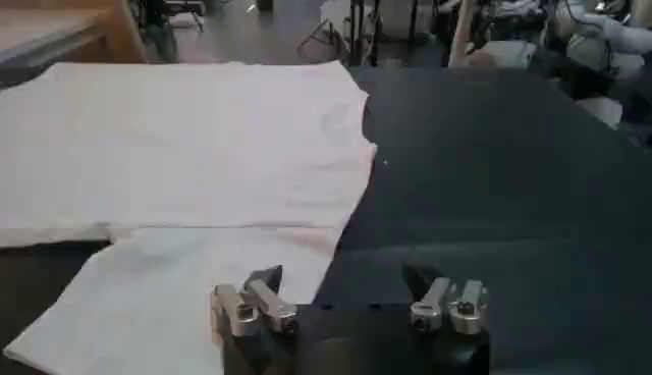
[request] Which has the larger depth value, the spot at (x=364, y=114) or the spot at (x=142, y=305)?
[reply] The spot at (x=364, y=114)
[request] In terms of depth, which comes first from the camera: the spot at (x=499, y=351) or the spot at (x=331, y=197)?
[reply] The spot at (x=499, y=351)
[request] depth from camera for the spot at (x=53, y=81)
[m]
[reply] 0.617 meters
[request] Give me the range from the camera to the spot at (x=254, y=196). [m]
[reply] 0.352 meters
